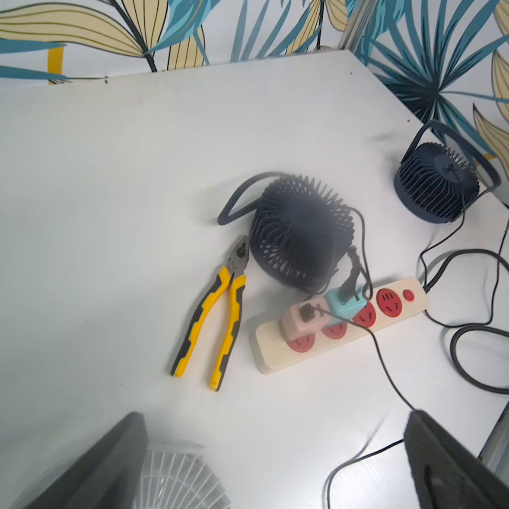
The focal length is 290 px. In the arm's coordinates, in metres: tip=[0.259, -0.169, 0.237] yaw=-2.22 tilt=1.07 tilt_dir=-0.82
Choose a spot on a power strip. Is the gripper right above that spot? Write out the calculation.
Power strip: pixel (271, 354)
Spot straight below the gripper: (203, 445)
Gap right in the picture ≈ 0.057 m
Gap up in the picture ≈ 0.074 m
Picture right, in the arm's axes = (cos(yaw), sin(yaw)) = (cos(-2.22), sin(-2.22)) = (-0.605, -0.797)
Picture up, in the arm's axes = (-sin(yaw), cos(yaw)) = (0.797, -0.605)
Move = gap right × picture right + gap up × picture up = 0.057 × (-0.605, -0.797) + 0.074 × (0.797, -0.605) = (0.024, -0.090) m
New position = tip + move = (0.259, -0.169) + (0.024, -0.090) = (0.283, -0.259) m
Length of the move = √(0.024² + (-0.090)²) = 0.093 m
Lined up (within 0.02 m)? 0.093 ≥ 0.02, so no
